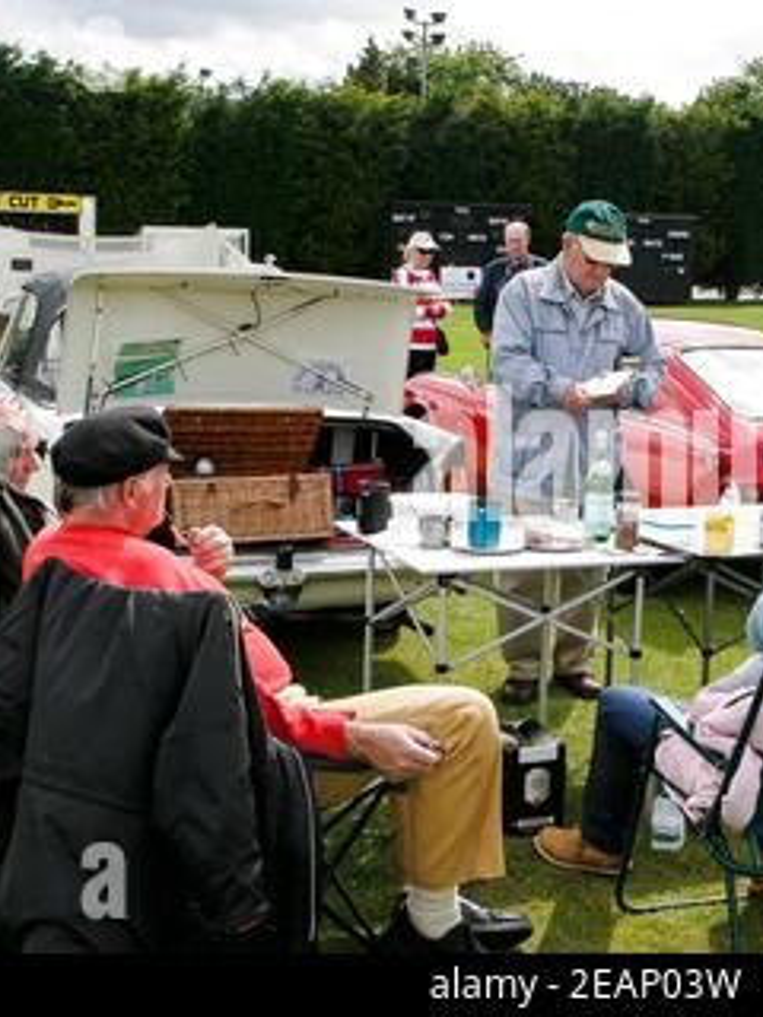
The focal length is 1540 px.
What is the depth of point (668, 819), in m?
4.844
